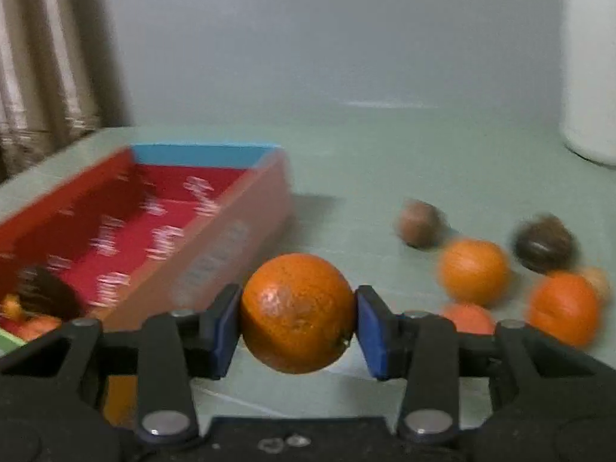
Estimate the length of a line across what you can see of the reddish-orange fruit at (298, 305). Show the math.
Real size ~ 3.5 cm
Edges: (298, 254), (298, 373)
Apparent size = 373 - 254 = 119 px
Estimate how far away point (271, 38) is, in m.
0.59
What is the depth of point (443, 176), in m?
0.38
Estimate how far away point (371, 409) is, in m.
0.18
